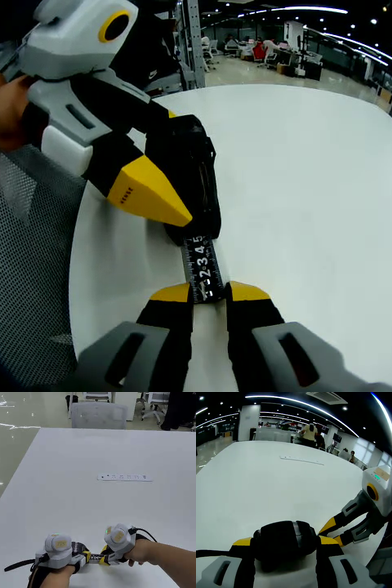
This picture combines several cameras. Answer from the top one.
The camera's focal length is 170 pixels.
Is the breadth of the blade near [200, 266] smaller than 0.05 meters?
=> Yes.
